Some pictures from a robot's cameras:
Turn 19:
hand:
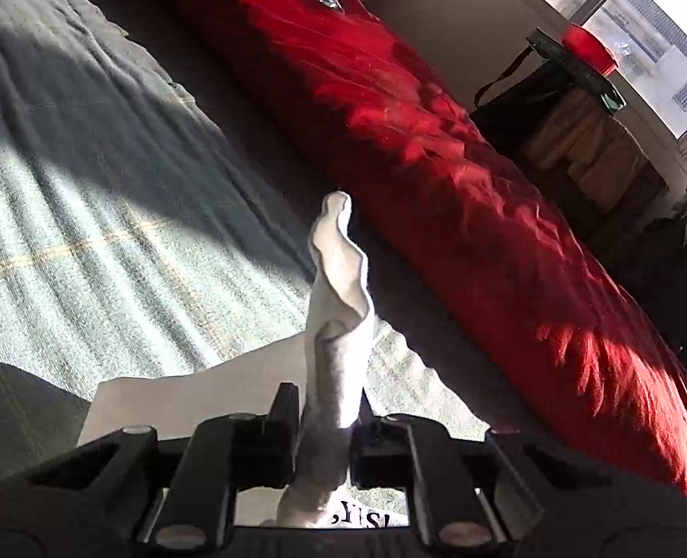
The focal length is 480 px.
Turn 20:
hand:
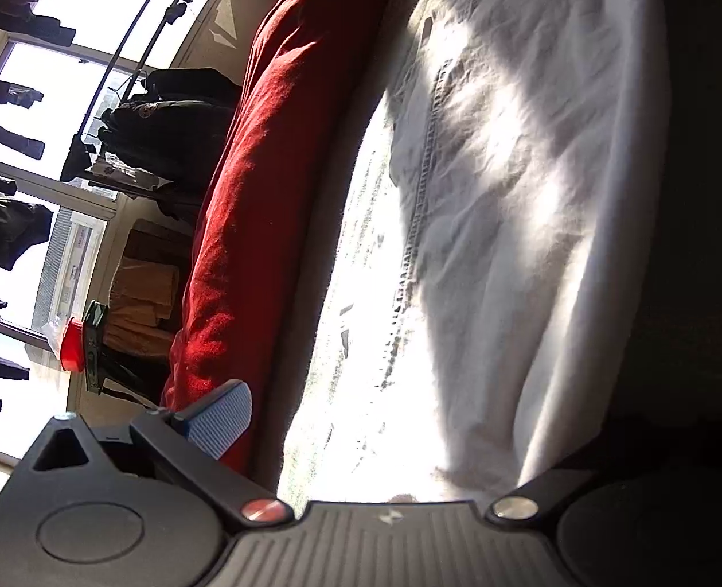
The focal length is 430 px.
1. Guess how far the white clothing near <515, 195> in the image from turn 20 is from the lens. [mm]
about 170 millimetres
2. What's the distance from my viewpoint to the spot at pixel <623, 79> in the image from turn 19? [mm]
about 1775 millimetres
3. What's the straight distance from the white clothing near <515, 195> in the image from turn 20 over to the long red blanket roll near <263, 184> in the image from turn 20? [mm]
about 362 millimetres
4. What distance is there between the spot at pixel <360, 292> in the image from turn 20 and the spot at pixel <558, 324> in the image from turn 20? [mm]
about 189 millimetres
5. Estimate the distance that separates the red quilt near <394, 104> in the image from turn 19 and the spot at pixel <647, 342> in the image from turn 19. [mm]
about 577 millimetres
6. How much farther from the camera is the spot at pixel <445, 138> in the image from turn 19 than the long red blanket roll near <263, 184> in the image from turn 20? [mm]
250 millimetres
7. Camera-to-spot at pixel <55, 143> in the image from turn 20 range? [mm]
about 1751 millimetres
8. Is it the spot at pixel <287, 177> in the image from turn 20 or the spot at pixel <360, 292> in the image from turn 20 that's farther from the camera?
the spot at pixel <287, 177> in the image from turn 20
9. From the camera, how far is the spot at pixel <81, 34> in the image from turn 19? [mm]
about 450 millimetres
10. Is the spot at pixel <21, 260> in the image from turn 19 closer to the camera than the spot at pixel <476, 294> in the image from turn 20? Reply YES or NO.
NO
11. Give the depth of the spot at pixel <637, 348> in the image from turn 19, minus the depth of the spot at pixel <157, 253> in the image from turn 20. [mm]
-846 millimetres
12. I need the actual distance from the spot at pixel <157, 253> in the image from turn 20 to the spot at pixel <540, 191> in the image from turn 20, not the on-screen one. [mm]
about 1595 millimetres
